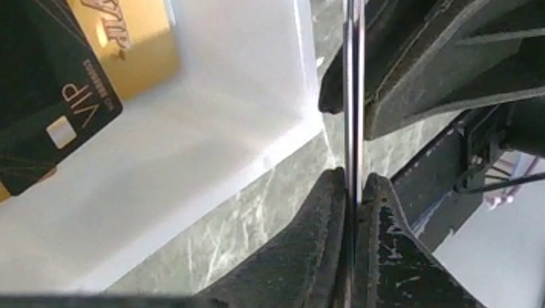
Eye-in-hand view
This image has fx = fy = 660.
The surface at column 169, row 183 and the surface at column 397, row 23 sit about 117 mm from each other.
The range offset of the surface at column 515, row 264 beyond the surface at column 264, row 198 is 437 mm.
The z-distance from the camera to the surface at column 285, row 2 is 261 mm.
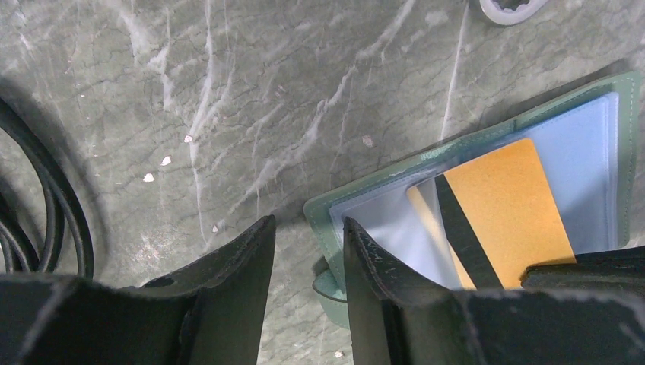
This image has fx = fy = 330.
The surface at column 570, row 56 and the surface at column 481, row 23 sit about 47 mm from each other.
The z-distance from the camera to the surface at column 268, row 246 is 131 mm.
